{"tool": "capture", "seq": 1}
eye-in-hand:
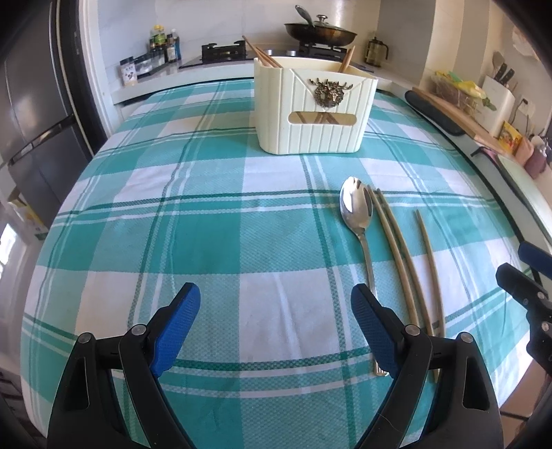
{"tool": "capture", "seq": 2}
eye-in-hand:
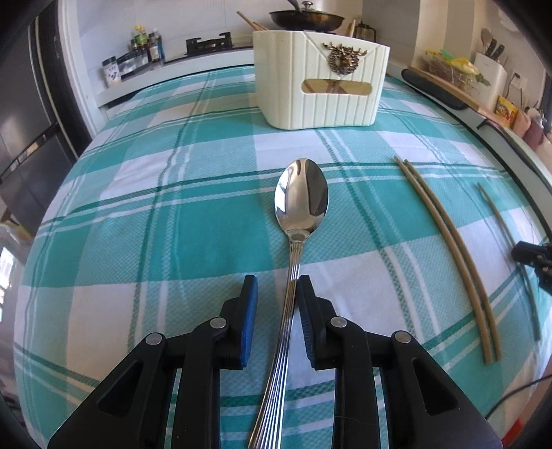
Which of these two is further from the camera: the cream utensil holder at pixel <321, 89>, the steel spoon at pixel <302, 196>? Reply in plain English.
The cream utensil holder, by depth.
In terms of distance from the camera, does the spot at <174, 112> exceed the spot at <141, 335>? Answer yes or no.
Yes
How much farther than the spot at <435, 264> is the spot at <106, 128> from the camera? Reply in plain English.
About 18.9 cm.
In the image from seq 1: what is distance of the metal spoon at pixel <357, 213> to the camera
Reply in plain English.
The camera is 21.0 cm from the metal spoon at pixel <357, 213>.
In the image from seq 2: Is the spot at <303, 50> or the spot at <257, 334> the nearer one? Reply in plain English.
The spot at <257, 334>, I think.
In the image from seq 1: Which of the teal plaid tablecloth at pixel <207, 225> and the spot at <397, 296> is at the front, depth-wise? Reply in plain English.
the spot at <397, 296>
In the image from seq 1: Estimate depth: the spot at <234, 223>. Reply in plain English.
Roughly 21.2 cm.
